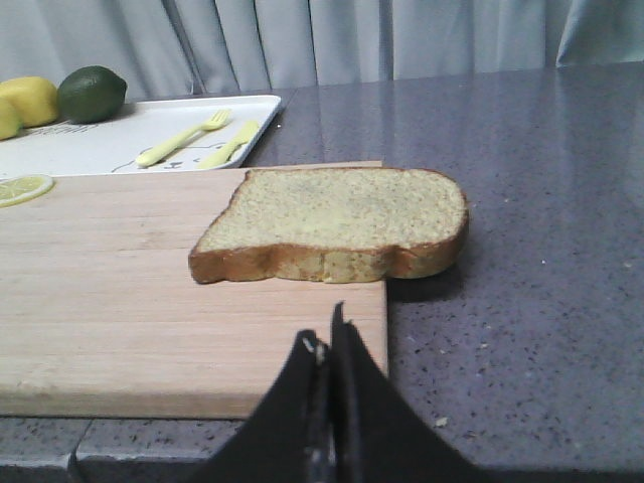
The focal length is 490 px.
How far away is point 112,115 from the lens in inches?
25.05

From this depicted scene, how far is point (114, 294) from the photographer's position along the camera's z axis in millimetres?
255

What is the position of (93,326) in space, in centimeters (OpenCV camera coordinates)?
(-10.5, 4.5, 23.2)

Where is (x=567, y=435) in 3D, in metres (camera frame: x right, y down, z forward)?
(0.088, 0.073, 0.177)

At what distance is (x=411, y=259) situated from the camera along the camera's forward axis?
0.24 meters

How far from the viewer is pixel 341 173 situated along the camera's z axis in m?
0.33

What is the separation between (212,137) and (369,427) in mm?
490

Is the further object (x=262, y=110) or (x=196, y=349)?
(x=262, y=110)

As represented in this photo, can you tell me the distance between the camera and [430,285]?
265 mm

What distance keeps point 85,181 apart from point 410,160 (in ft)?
0.89

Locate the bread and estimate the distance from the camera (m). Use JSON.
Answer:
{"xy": [337, 222], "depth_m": 0.268}

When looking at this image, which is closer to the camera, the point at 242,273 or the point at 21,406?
the point at 21,406

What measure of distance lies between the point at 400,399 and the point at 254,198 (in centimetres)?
23.7

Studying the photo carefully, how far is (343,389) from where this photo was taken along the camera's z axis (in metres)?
0.09

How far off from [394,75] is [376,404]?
688mm

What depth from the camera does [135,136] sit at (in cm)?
55.5

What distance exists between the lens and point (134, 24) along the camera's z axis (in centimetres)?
72.5

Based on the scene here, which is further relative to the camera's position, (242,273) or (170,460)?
(242,273)
